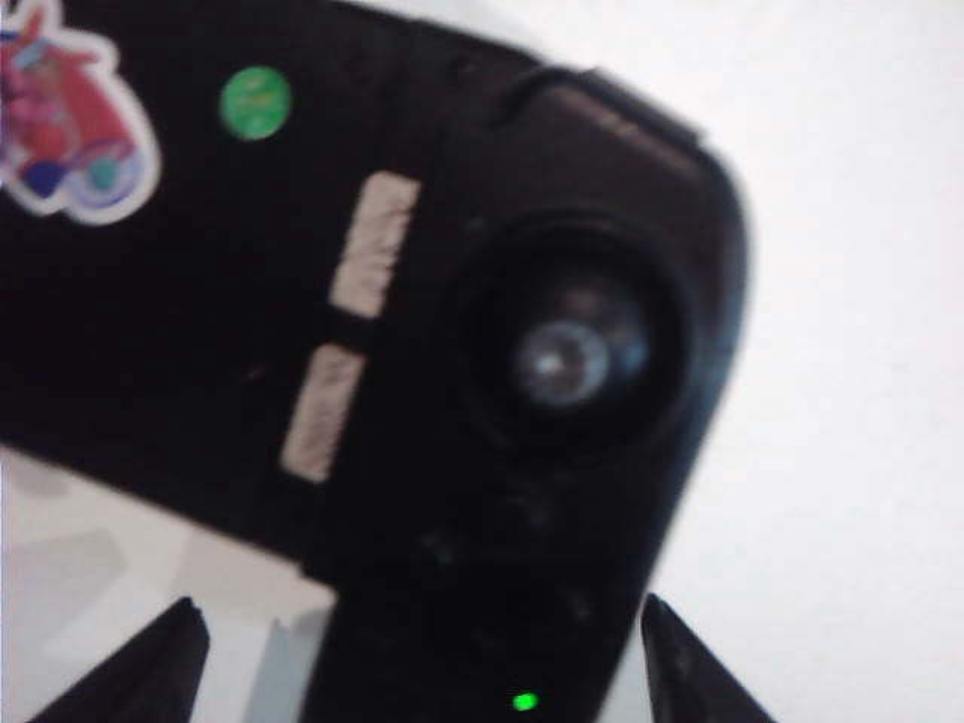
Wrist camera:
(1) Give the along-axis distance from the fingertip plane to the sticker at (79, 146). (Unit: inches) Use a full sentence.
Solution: Depth-wise, along the approach, the sticker at (79, 146) lies in front of the fingers by 1 in.
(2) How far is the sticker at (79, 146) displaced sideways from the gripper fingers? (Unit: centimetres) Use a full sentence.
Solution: Compared with the fingertips, the sticker at (79, 146) sits off to the side by 5 cm left.
